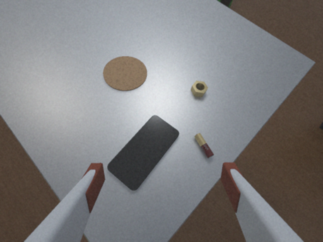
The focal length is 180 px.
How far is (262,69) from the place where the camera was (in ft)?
1.514

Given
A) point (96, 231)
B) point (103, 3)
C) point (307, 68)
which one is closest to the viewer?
point (96, 231)

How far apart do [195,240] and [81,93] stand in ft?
3.222

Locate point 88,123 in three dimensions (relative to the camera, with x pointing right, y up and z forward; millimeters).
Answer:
(-147, -6, 355)

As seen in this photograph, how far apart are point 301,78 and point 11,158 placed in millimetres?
1440

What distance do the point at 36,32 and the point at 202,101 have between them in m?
0.455

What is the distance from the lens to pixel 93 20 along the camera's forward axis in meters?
0.492

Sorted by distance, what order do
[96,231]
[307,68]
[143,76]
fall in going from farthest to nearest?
[307,68] → [143,76] → [96,231]

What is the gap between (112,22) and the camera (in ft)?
1.617

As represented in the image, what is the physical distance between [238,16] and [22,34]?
60.7 centimetres

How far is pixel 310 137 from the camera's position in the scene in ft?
4.281

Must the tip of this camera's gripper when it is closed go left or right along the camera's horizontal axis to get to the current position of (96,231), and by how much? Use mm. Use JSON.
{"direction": "left", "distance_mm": 102}

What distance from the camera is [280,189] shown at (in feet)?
3.685

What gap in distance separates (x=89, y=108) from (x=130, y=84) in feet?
0.337

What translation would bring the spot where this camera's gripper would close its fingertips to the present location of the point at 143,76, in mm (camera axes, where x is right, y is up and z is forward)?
(-43, 144, 274)

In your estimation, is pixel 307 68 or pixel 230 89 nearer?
pixel 230 89

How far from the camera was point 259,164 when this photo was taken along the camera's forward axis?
1.180 metres

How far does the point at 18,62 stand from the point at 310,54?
2.256 meters

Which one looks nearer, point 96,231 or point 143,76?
point 96,231

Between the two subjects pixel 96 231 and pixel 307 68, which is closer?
pixel 96 231

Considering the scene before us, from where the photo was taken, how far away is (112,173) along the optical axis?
1.019 feet

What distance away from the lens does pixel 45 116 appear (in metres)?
0.355

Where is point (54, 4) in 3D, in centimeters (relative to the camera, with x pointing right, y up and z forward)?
(-30.6, 33.4, 50.7)

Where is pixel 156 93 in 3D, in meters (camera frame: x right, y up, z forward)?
(-0.012, 0.064, 0.402)

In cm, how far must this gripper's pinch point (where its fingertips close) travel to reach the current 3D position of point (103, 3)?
57.9

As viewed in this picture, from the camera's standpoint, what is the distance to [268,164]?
1.186 metres
